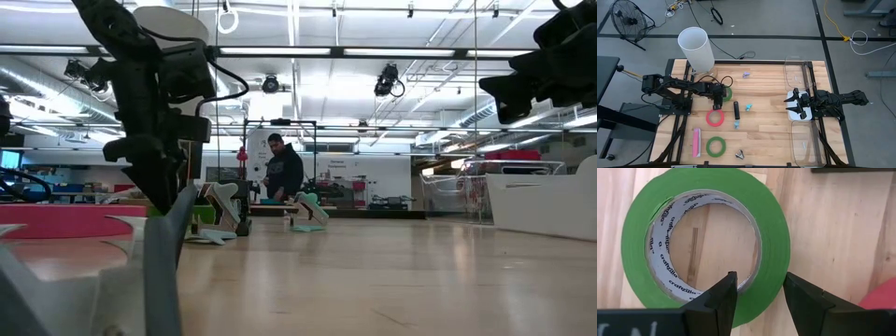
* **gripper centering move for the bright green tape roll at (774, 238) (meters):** right: 0.01 and up: 0.03
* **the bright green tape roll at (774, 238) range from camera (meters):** 0.10
